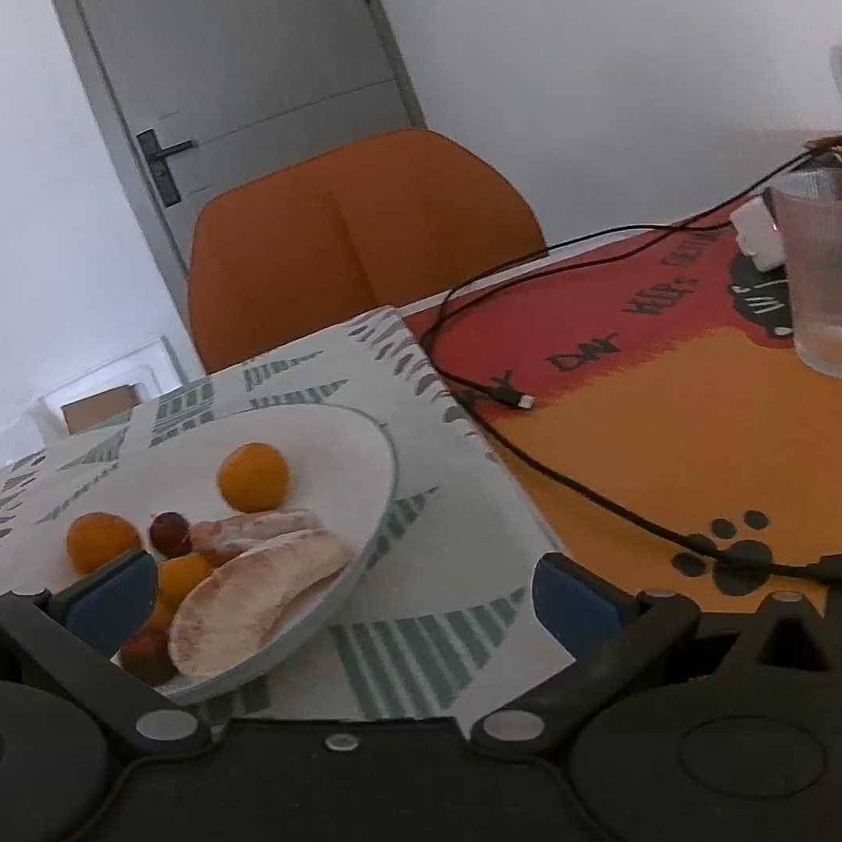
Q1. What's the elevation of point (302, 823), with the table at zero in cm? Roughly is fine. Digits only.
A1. 12

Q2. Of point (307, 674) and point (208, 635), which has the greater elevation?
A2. point (208, 635)

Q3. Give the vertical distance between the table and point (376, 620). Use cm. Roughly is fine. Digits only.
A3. 0

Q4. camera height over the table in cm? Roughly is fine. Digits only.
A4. 17

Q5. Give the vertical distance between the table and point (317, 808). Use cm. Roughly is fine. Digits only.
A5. 12

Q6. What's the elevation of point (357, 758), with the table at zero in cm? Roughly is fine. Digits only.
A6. 12

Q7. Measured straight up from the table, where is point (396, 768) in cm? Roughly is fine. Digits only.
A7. 12

